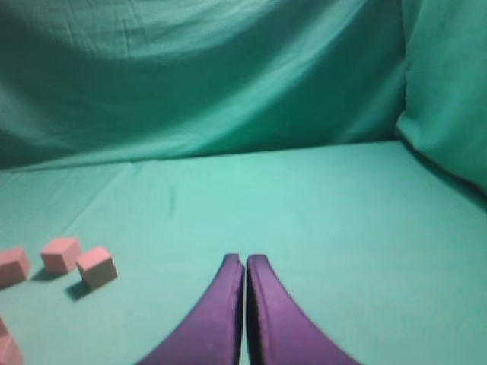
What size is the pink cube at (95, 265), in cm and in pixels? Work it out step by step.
Actual size ≈ 3.8 cm
Edges: (89, 252), (104, 283)
Size in the image = √((104 − 89)² + (283 − 252)²) = 34 px
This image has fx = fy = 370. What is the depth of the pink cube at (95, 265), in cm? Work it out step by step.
Depth = focal length × actual size / size in the image = 370 × 3.8 / 34 = 41.4 cm
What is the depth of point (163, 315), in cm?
33.9
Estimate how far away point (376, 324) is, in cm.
30.1
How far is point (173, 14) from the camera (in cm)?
69.6
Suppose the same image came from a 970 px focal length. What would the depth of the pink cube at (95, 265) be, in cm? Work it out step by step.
Depth = focal length × actual size / size in the image = 970 × 3.8 / 34 = 108.4 cm
